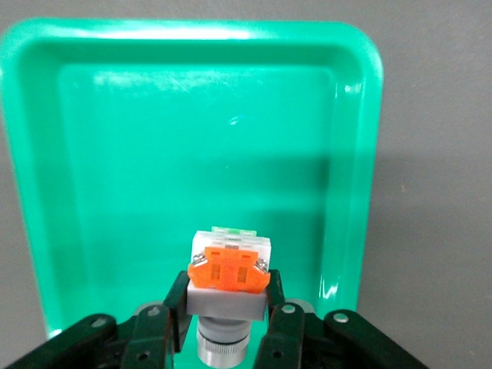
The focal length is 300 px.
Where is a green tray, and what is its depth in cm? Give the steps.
Location: (156, 131)
Edges: (16, 178), (375, 153)
Size in the image = √((375 - 16)² + (178 - 153)²) = 360 px
Real size ≈ 26.5 cm
Depth = focal length · real size / size in the image = 300 · 26.5 / 360 = 22.1 cm
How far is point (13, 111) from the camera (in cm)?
20.7
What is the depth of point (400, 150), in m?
0.246
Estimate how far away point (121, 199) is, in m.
0.253
